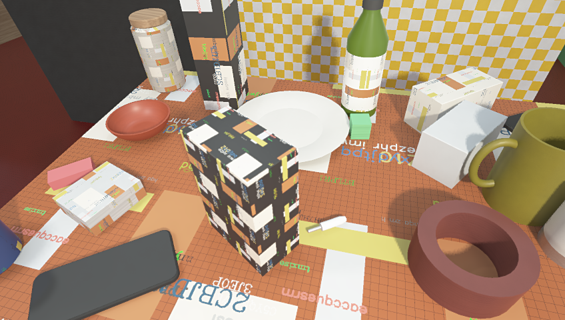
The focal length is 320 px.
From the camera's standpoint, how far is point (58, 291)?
1.144ft

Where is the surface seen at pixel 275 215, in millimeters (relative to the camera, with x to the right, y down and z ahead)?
(-7, 53, 314)

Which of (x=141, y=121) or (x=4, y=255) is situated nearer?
(x=4, y=255)

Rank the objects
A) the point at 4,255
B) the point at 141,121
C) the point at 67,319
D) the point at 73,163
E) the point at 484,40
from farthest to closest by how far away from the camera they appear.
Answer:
1. the point at 484,40
2. the point at 141,121
3. the point at 73,163
4. the point at 4,255
5. the point at 67,319

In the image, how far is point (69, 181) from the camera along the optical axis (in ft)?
1.558

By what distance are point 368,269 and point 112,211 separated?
0.326 m

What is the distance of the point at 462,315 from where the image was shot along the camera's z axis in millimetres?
322

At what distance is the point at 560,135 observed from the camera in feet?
1.281

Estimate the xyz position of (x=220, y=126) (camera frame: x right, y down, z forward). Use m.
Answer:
(-0.061, -0.033, 0.315)

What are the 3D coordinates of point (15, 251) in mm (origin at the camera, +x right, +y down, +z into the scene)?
(-316, 109, 383)

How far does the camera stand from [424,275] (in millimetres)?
330

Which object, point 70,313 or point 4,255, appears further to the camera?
point 4,255

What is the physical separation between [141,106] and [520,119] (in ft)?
1.883

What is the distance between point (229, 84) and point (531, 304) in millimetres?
504

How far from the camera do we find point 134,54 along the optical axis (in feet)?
4.352

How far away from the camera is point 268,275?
1.185 feet

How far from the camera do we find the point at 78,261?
0.375 meters

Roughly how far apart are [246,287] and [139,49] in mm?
485

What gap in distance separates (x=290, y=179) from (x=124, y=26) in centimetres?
125.3

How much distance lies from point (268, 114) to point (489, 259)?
0.394 m

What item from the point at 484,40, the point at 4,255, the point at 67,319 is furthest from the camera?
the point at 484,40

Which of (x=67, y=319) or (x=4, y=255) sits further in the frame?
(x=4, y=255)

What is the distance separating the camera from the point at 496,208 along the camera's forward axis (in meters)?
0.411
